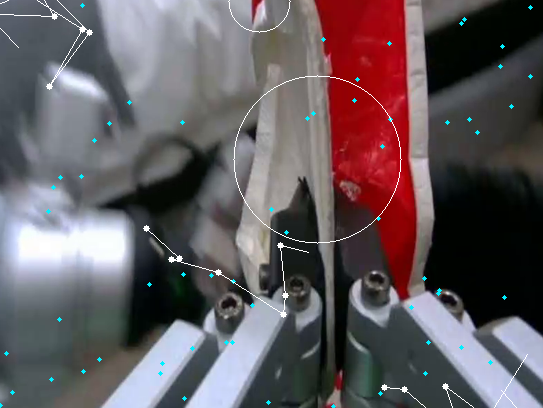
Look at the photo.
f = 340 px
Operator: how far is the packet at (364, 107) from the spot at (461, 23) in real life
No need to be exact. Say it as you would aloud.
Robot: eighty-one centimetres
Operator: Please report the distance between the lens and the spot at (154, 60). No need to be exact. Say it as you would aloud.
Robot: fifty-three centimetres
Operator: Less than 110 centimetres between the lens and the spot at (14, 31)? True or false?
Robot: true
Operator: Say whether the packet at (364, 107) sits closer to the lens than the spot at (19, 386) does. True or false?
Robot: true
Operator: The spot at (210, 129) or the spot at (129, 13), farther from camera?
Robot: the spot at (210, 129)
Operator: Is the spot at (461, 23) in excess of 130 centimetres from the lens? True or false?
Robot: false
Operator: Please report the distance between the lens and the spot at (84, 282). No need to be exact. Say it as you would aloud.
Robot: nineteen centimetres
